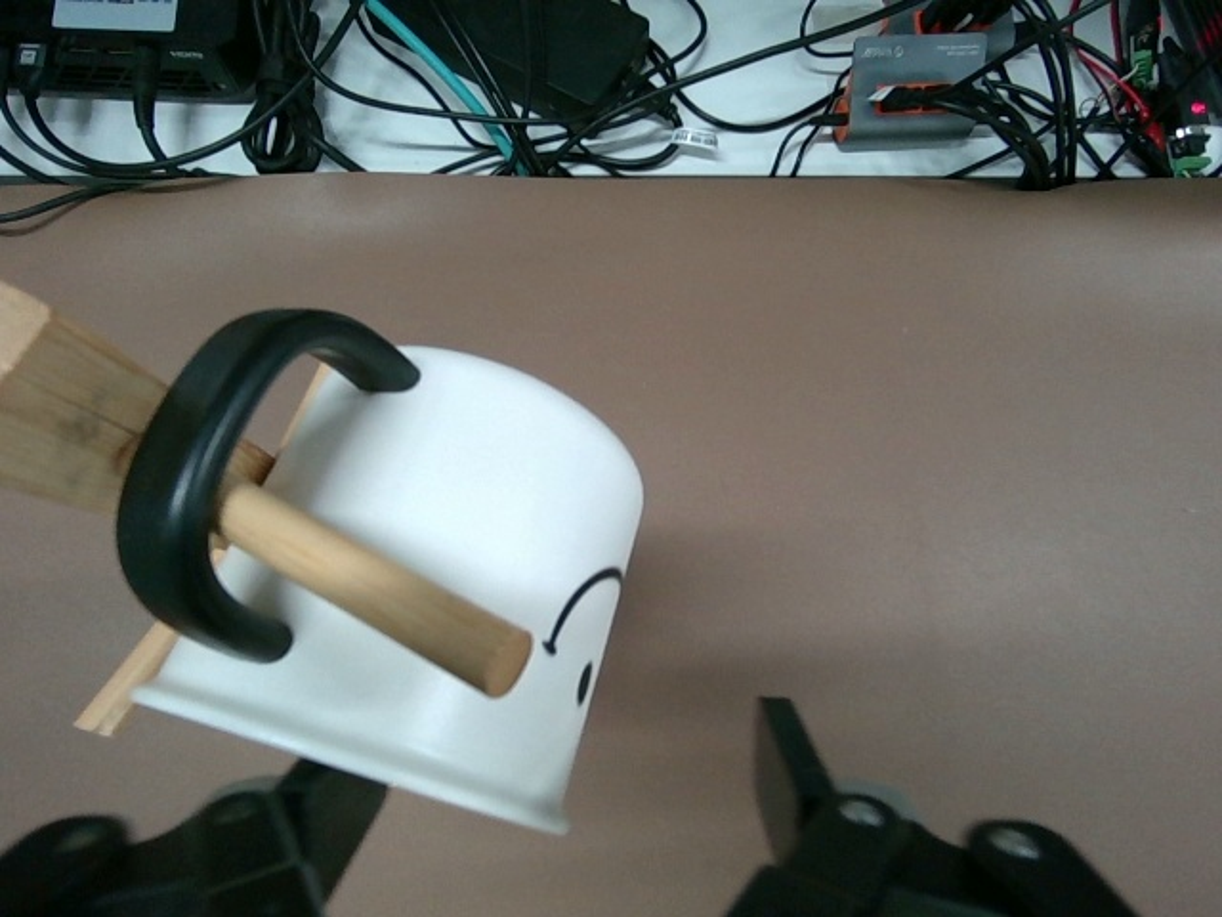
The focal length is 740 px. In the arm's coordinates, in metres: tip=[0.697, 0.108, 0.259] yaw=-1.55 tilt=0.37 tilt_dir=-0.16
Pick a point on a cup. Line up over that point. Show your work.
Cup: at (461, 516)
Where the gripper would land: (570, 746)
Gap right in the picture: about -0.020 m
Gap up in the picture: about 0.044 m
Picture right, in the arm's axes = (cos(yaw), sin(yaw)) = (cos(-1.55), sin(-1.55)) = (0.021, -1.000)
Picture up, in the arm's axes = (-sin(yaw), cos(yaw)) = (1.000, 0.021)
Move = gap right * picture right + gap up * picture up = -0.020 * (0.021, -1.000) + 0.044 * (1.000, 0.021) = (0.044, 0.021) m
New position = tip + move = (0.697, 0.108) + (0.044, 0.021) = (0.741, 0.129) m
Distance to move = sqrt(0.044^2 + 0.021^2) = 0.049 m
Lined up before moving (within 0.02 m)? 0.049 >= 0.02, so no
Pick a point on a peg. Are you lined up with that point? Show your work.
Peg: at (363, 585)
Where the gripper would land: (570, 746)
Gap right in the picture: about -0.029 m
Gap up in the picture: about 0.028 m
Picture right, in the arm's axes = (cos(yaw), sin(yaw)) = (cos(-1.55), sin(-1.55)) = (0.021, -1.000)
Picture up, in the arm's axes = (-sin(yaw), cos(yaw)) = (1.000, 0.021)
Move = gap right * picture right + gap up * picture up = -0.029 * (0.021, -1.000) + 0.028 * (1.000, 0.021) = (0.027, 0.030) m
New position = tip + move = (0.697, 0.108) + (0.027, 0.030) = (0.724, 0.138) m
Distance to move = sqrt(0.027^2 + 0.030^2) = 0.040 m
Lined up (within 0.02 m)? 0.040 >= 0.02, so no
